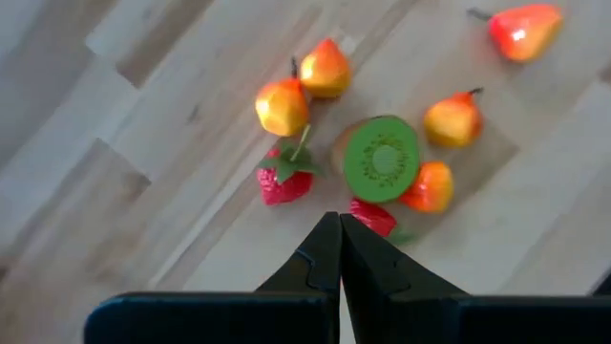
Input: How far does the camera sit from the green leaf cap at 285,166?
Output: 6.6 inches.
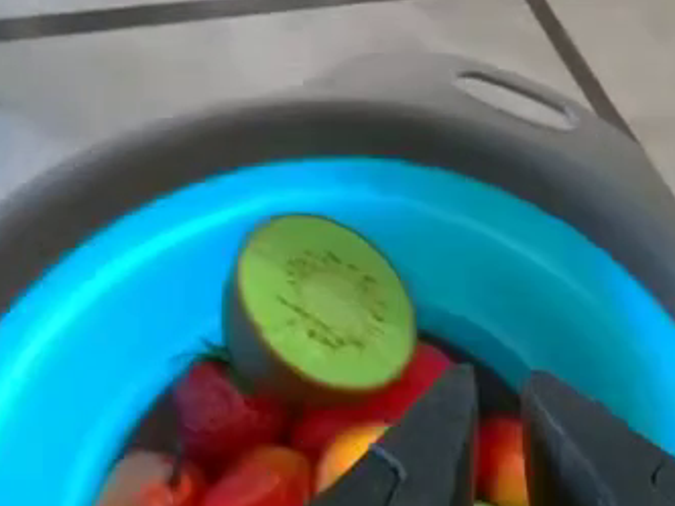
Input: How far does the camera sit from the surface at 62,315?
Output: 6.1 inches.
